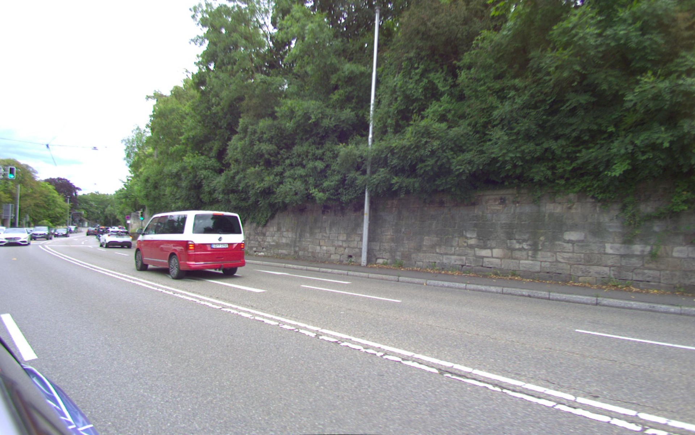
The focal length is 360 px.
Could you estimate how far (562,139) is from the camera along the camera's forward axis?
9.05m

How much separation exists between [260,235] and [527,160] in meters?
7.52

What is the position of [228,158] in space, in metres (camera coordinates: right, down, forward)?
(-6.33, -3.12, 20.21)

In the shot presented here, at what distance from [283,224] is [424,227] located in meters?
7.80

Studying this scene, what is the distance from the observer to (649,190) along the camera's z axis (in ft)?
27.4

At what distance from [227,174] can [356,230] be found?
10.3 metres

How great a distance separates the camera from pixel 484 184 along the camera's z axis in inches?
432

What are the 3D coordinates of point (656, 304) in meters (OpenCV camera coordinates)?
(6.28, 1.71, 7.20)

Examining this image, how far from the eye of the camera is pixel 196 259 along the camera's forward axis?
918 centimetres

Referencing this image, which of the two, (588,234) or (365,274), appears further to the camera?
(365,274)

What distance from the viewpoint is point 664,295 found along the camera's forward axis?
311 inches

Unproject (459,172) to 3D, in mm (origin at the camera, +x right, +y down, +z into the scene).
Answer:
(3354, -1223, 10299)

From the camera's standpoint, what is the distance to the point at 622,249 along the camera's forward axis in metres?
8.58

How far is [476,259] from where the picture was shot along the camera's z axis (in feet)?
35.6

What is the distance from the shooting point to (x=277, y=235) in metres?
17.7

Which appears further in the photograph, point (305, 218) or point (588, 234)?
point (305, 218)

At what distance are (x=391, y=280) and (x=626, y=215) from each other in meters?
6.16

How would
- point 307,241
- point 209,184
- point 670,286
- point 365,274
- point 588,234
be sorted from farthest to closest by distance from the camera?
point 209,184, point 307,241, point 365,274, point 588,234, point 670,286

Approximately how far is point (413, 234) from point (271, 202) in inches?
283

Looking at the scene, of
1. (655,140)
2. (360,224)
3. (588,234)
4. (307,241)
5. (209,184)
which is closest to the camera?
(655,140)

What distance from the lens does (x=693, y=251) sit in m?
7.80

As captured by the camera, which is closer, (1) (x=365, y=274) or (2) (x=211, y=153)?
(1) (x=365, y=274)

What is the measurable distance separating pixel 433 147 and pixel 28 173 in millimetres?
83969
